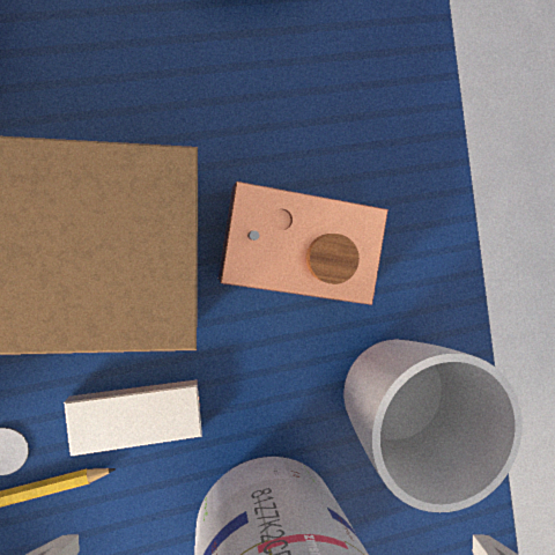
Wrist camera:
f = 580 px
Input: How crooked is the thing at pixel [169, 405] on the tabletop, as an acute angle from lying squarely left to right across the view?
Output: 5 degrees
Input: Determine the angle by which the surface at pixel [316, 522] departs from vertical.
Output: 1 degree
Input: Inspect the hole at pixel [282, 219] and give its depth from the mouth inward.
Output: 0.6 cm
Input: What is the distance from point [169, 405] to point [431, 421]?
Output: 14.7 cm
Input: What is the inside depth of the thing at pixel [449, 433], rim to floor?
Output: 6.8 cm
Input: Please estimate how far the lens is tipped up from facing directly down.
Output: 9 degrees
